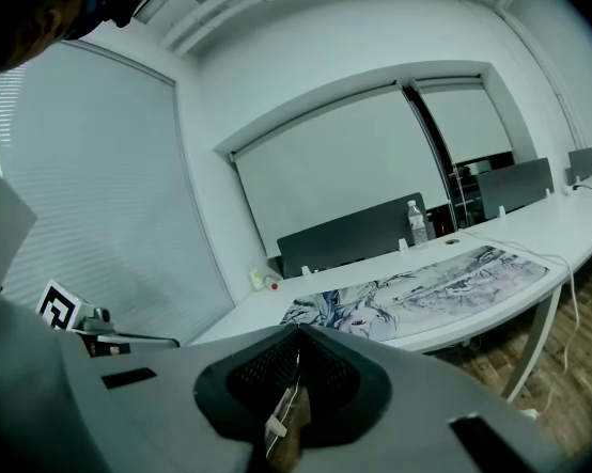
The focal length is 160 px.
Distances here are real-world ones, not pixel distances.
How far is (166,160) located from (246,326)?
0.871 metres

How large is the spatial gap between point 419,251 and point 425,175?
19.96 inches

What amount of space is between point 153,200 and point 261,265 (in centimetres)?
76.5

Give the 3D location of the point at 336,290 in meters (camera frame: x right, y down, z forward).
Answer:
(0.151, 0.206, 0.581)

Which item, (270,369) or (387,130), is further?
(387,130)

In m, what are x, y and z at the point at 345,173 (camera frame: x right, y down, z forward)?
(0.293, -0.376, 0.906)

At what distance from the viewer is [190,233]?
2.324 feet

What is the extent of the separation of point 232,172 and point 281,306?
99.9 centimetres

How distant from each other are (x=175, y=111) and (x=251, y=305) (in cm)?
125.2

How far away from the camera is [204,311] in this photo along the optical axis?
0.639 meters

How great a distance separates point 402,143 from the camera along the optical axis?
0.783 meters

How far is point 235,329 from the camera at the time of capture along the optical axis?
21.32 inches

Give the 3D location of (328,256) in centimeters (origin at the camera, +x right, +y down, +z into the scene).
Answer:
(17.2, 10.7, 83.7)

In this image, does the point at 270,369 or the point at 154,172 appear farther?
the point at 154,172

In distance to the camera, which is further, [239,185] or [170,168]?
[239,185]

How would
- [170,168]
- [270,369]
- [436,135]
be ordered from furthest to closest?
[436,135]
[170,168]
[270,369]

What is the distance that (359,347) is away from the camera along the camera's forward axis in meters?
0.072

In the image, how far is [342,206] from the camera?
0.942 meters

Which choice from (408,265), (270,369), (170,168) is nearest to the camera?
(270,369)

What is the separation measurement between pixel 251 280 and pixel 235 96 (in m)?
1.223

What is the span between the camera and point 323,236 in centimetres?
82.7

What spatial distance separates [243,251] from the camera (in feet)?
3.248

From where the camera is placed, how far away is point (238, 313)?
683 millimetres
